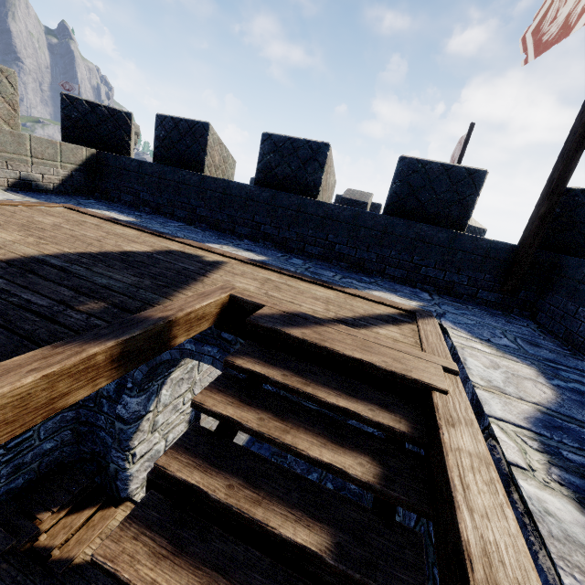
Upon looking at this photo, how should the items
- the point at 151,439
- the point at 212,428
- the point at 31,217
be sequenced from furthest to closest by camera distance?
the point at 212,428
the point at 151,439
the point at 31,217

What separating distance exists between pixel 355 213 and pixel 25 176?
6150 millimetres

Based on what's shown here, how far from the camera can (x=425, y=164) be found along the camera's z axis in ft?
15.6

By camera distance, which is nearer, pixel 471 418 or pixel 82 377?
pixel 82 377

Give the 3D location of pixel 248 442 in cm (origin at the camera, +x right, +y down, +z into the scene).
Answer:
(-122, 412, 802)

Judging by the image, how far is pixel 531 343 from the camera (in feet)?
11.0

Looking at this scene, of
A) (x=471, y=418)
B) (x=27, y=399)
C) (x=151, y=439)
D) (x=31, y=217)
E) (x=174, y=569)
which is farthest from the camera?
(x=151, y=439)

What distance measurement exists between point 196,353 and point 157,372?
1604 mm

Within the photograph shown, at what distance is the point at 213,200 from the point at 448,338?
485 cm

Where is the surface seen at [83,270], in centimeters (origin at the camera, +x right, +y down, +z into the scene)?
(-182, -19, 255)

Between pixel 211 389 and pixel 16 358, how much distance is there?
95 centimetres

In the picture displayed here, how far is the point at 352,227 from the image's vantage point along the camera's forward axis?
5.08 meters

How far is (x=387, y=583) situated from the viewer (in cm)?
123

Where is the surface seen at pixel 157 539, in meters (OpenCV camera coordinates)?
(-0.63, 1.15, 1.36)

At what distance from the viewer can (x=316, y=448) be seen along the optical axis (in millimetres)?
1587

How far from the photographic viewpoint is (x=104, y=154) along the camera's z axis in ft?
21.2

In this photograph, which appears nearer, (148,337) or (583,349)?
(148,337)

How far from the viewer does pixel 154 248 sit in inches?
148

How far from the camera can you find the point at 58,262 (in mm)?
2582

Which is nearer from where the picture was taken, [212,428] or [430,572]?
[430,572]

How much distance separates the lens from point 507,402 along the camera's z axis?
77.2 inches

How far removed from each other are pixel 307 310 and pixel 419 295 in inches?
93.8

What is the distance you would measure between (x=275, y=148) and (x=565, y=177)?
14.6 ft
